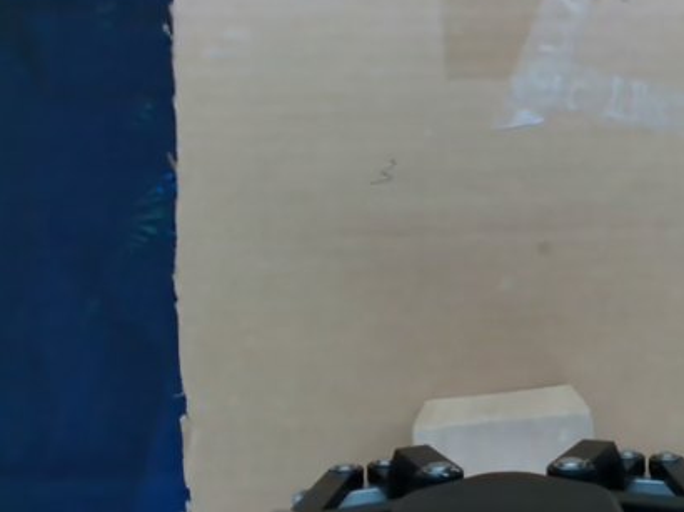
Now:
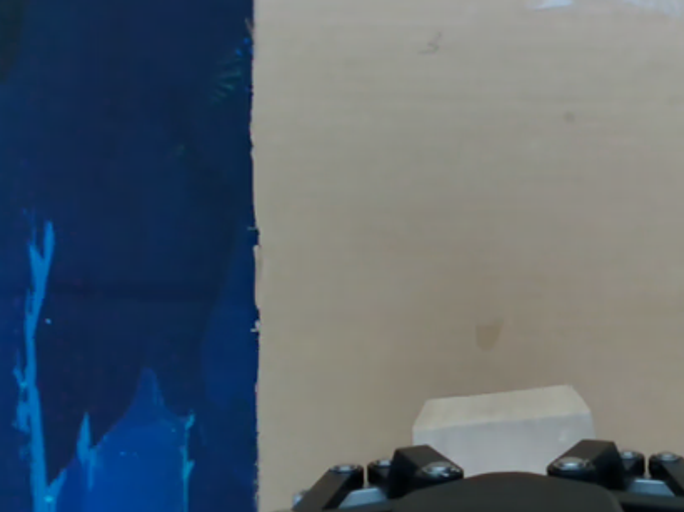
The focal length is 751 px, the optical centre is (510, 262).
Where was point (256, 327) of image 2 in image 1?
[190, 510]
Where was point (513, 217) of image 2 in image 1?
[484, 367]
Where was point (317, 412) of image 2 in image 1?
out of view
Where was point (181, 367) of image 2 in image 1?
out of view
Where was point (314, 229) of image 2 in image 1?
[254, 393]
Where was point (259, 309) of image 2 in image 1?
[193, 489]
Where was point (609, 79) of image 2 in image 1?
[590, 204]
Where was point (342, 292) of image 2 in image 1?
[289, 465]
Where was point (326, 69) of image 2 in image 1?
[263, 207]
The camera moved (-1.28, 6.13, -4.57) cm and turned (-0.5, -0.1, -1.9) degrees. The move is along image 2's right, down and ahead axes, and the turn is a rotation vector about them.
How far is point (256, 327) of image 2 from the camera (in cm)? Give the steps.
Match in image 1: (190, 510)
Lens distortion: small
With the camera's turn undone = (190, 510) rotated by (0.5, 0.1, 1.9) degrees = (185, 492)
Disparity in y = 492 − 327 = 165 px
Pixels from centre = 492 − 262 = 230 px
Depth = (focal length × move down − pixels from centre × move ahead) / disparity = (751 × 6.13 − 230 × (-4.57)) / 165 = (4603.63 − (-1051.1)) / 165 = 5654.73 / 165 = 34.3 cm
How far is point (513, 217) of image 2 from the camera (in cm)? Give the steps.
Match in image 1: (484, 367)
Lens distortion: small
With the camera's turn undone = (484, 367) rotated by (0.5, 0.1, 1.9) degrees = (482, 359)
Disparity in y = 359 − 217 = 142 px
Pixels from centre = 359 − 262 = 97 px
Depth = (focal length × move down − pixels from centre × move ahead) / disparity = (751 × 6.13 − 97 × (-4.57)) / 142 = (4603.63 − (-443.29)) / 142 = 5046.92 / 142 = 35.5 cm
